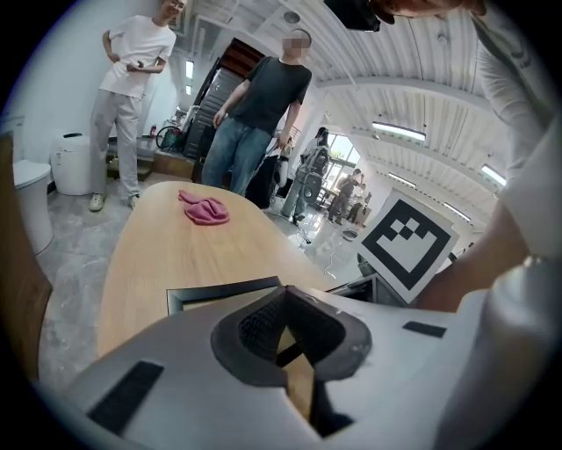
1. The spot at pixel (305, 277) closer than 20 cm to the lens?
Nope
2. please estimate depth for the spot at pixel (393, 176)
410.4 cm
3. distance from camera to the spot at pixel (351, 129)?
329.9 cm
